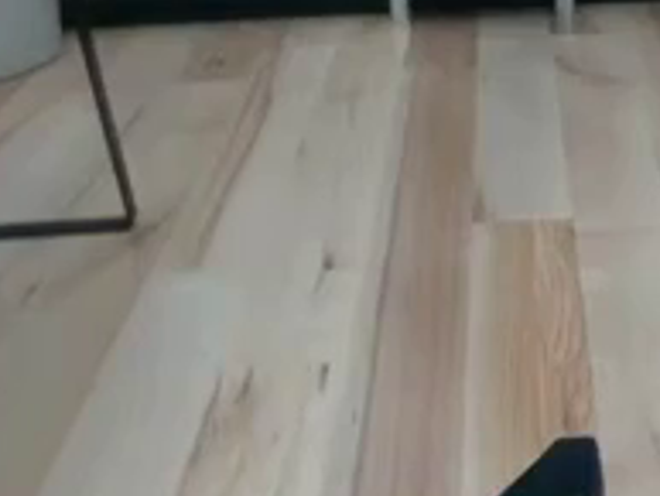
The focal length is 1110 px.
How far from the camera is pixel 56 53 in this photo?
28.39 inches

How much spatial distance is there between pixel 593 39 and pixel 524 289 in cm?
28.9

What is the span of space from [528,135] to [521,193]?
65 mm

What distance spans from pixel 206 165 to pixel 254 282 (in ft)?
0.392

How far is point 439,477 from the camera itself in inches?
13.58

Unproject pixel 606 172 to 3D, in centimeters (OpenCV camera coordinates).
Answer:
(13.1, -3.6, 51.2)

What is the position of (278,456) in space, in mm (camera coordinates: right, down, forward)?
(-15, 67, 366)

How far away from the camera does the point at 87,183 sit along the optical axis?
1.850ft

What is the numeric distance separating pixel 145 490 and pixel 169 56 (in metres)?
0.405

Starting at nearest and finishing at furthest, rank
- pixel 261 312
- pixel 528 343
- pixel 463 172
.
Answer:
1. pixel 528 343
2. pixel 261 312
3. pixel 463 172

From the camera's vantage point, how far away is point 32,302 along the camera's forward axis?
0.473 meters

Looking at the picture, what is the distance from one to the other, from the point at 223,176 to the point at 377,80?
13.3 cm

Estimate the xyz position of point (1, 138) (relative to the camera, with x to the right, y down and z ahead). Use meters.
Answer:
(-0.164, -0.056, 0.621)

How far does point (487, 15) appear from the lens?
725 millimetres

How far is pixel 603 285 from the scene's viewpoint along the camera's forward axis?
16.76 inches

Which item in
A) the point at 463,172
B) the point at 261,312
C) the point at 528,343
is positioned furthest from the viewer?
the point at 463,172

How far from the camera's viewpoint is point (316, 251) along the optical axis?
0.481 metres

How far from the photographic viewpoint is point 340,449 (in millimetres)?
364

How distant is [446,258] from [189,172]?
0.159 metres

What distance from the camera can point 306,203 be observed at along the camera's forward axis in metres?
0.521

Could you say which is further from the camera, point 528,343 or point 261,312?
point 261,312

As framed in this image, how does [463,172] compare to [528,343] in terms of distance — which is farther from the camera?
[463,172]
